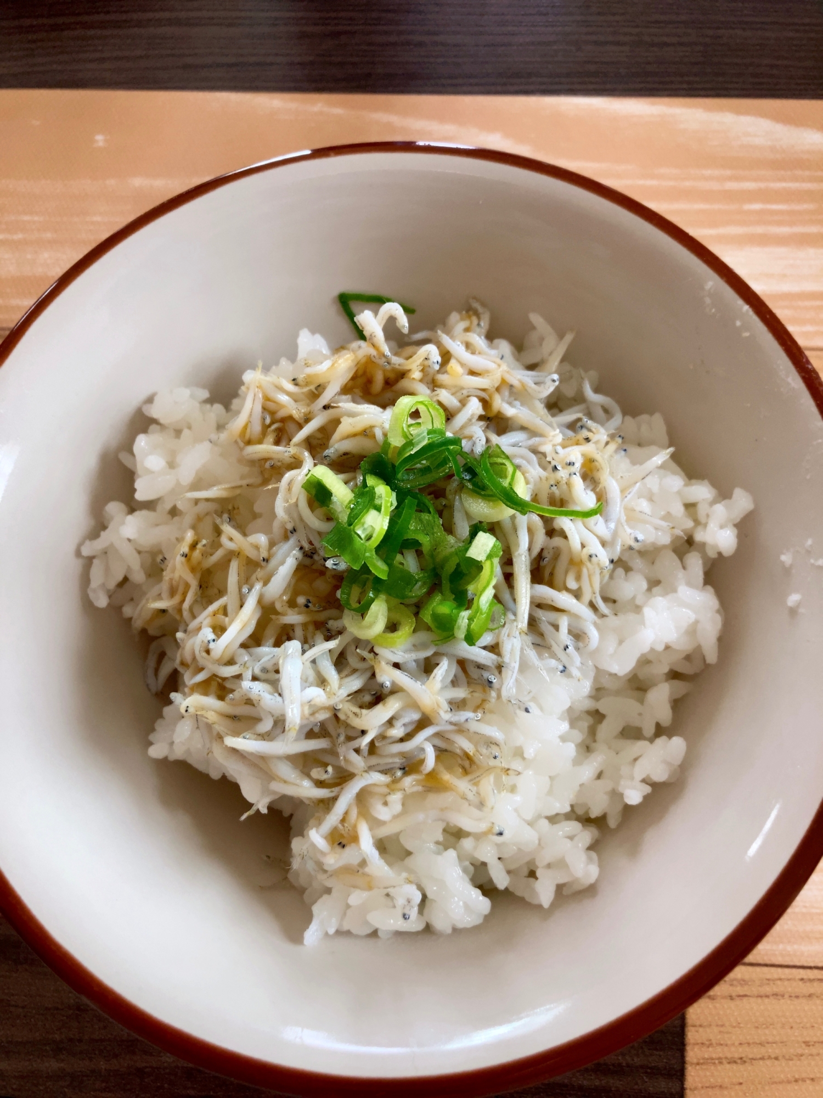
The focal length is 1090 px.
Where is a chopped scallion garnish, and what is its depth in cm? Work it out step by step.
Location: (365, 301)
Opposite edges: (340, 306), (415, 309)
Size in pixels = √((415 - 340)² + (309 - 306)²) = 75 px
Physical size ≈ 1.5 cm
Distance from the camera = focal length × physical size / size in pixels = 1090 × 1.5 / 75 = 21.8 cm
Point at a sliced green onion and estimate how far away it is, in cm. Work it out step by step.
Location: (512, 495)
Opposite edges: (480, 465), (592, 517)
Size in pixels = √((592 - 480)² + (517 - 465)²) = 123 px
Physical size ≈ 2.1 cm
Distance from the camera = focal length × physical size / size in pixels = 1090 × 2.1 / 123 = 18.6 cm
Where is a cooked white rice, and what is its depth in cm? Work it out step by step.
Location: (422, 708)
Opposite edges: (120, 455), (675, 763)
Size in pixels = √((675 - 120)² + (763 - 455)²) = 635 px
Physical size ≈ 11.3 cm
Distance from the camera = focal length × physical size / size in pixels = 1090 × 11.3 / 635 = 19.4 cm
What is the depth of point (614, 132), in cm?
25.5
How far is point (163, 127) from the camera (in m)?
0.26
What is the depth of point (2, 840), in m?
0.17
